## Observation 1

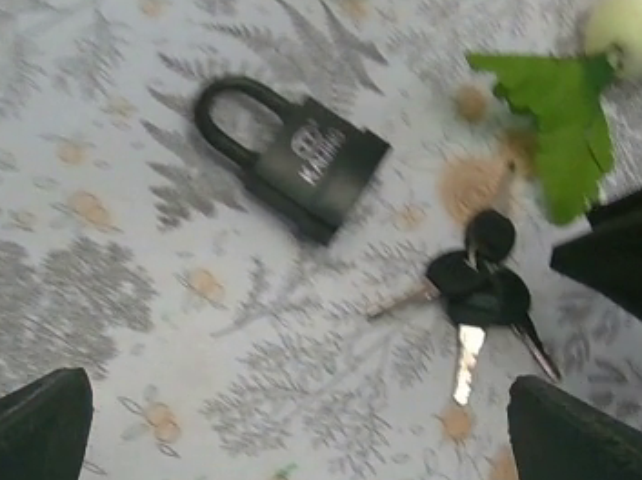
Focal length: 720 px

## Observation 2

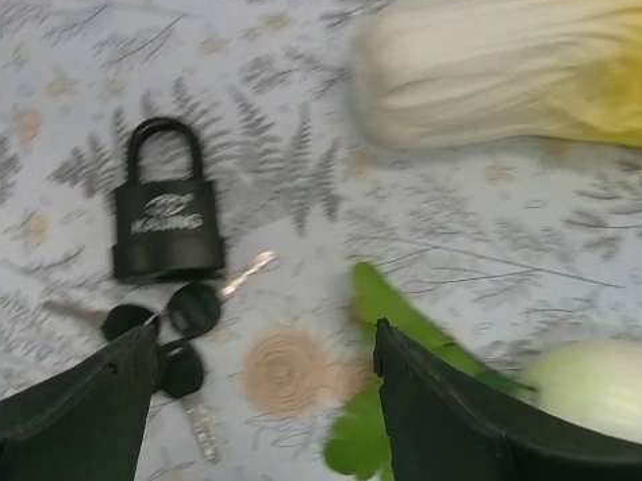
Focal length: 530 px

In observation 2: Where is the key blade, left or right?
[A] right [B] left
B
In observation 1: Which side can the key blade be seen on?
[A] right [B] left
A
